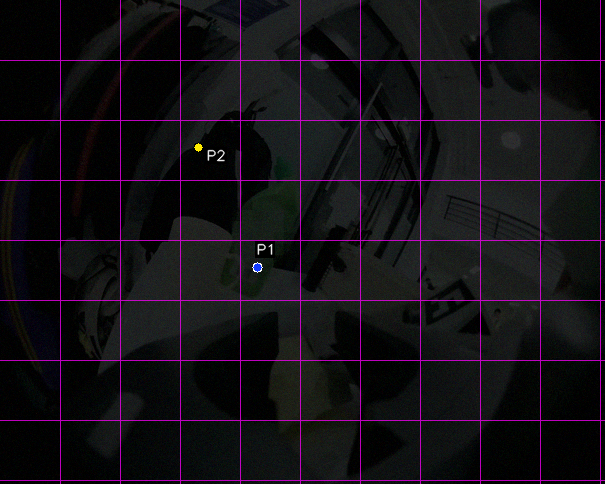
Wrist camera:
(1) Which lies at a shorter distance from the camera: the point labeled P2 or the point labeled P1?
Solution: The point labeled P1.
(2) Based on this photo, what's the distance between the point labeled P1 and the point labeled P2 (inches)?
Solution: 14.9 in.
